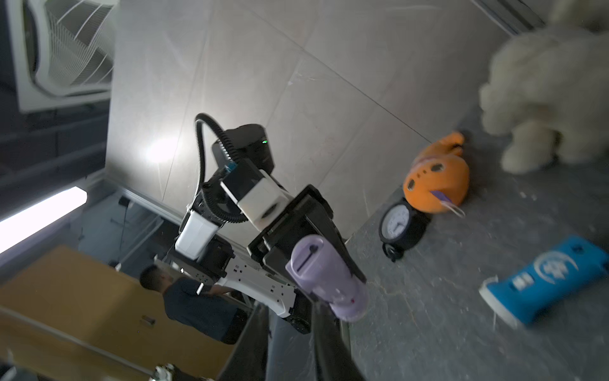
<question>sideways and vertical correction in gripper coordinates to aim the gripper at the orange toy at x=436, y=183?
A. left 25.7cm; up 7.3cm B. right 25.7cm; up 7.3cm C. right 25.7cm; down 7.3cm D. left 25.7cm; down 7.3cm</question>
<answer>C.</answer>
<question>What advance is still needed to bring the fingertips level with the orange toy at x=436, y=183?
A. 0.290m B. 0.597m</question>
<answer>A.</answer>
